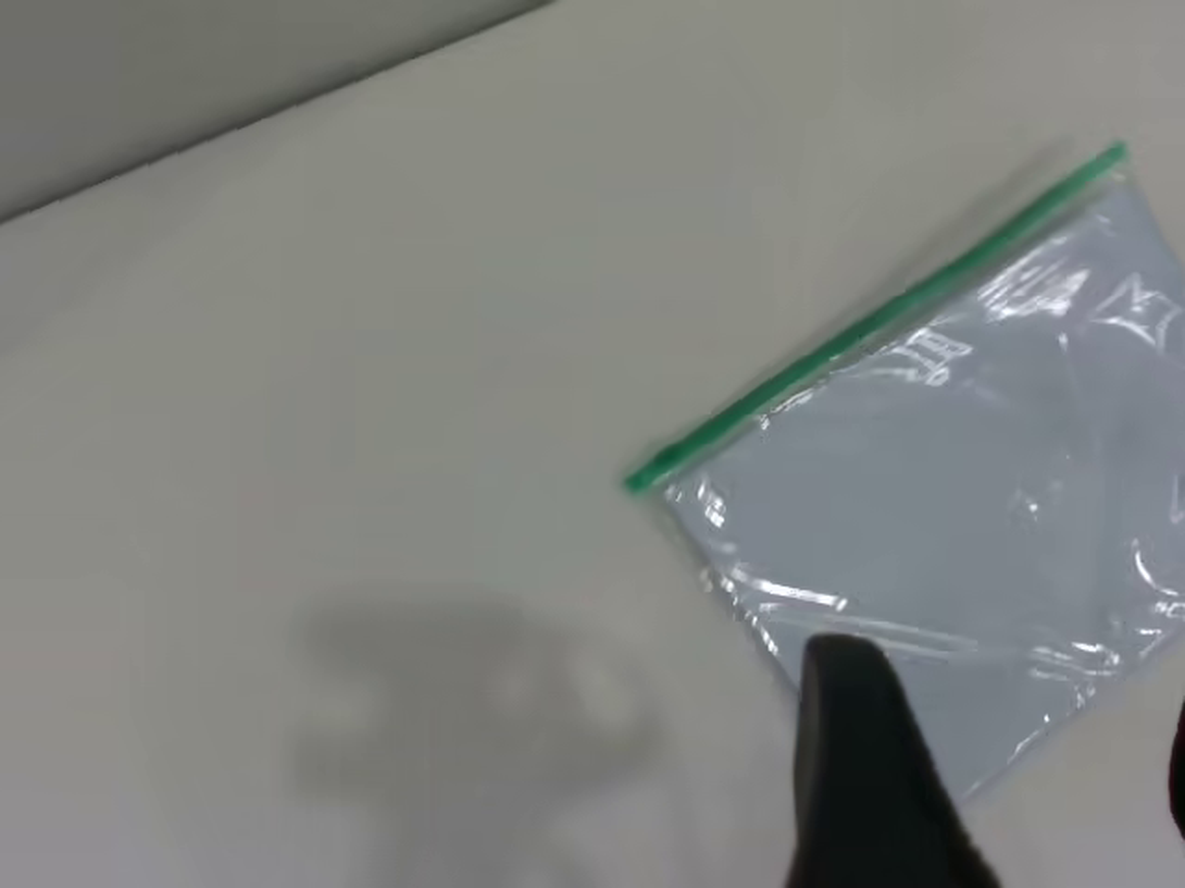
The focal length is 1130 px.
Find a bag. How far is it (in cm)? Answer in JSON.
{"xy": [963, 535], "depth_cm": 60.5}
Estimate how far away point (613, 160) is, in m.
0.631
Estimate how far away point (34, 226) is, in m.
0.597
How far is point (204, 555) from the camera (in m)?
0.573
